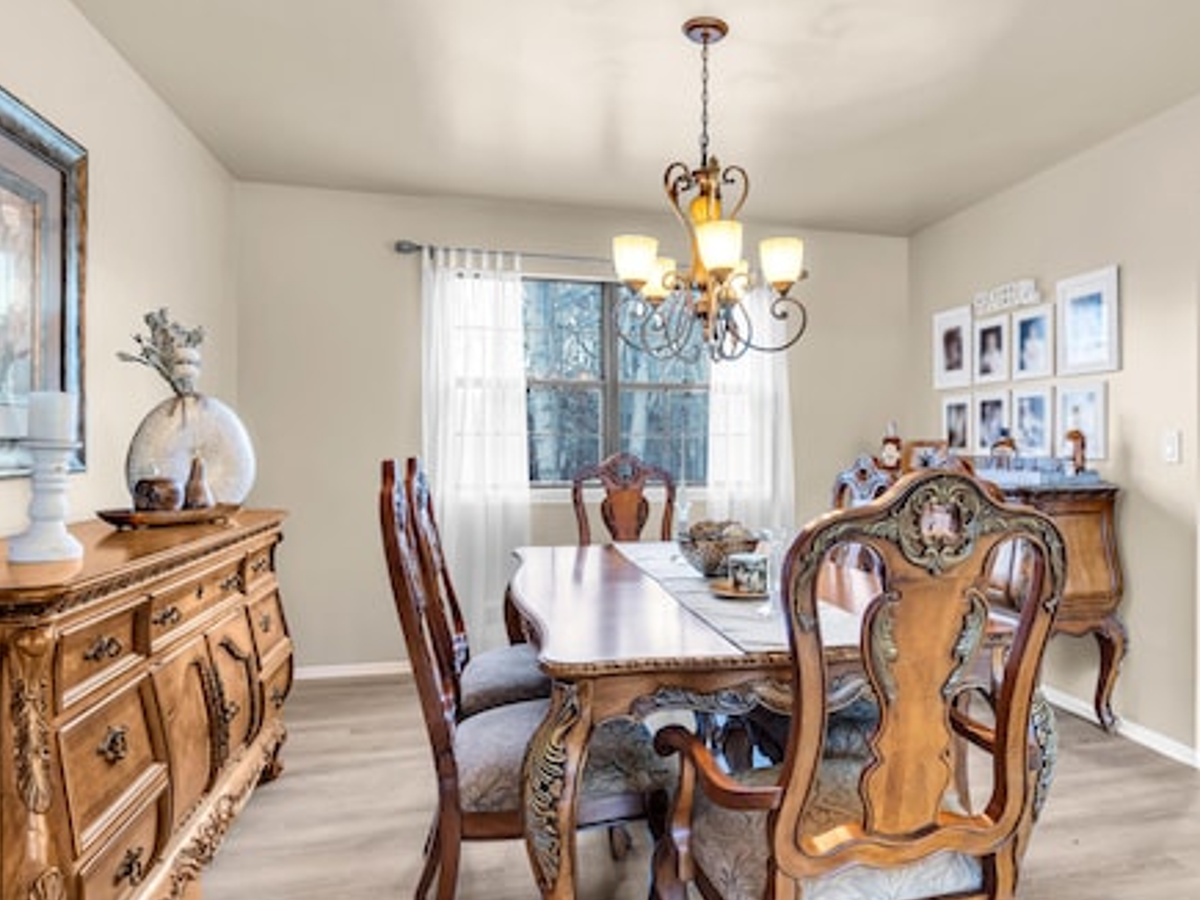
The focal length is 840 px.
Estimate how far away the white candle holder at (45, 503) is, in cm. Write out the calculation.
Opposite edges: (46, 442), (45, 564)
Real size: about 24.5 cm
Apparent size = sqrt((46 - 45)^2 + (564 - 442)^2) = 122 px
Depth = focal length * real size / apparent size = 840 * 24.5 / 122 = 168.7 cm
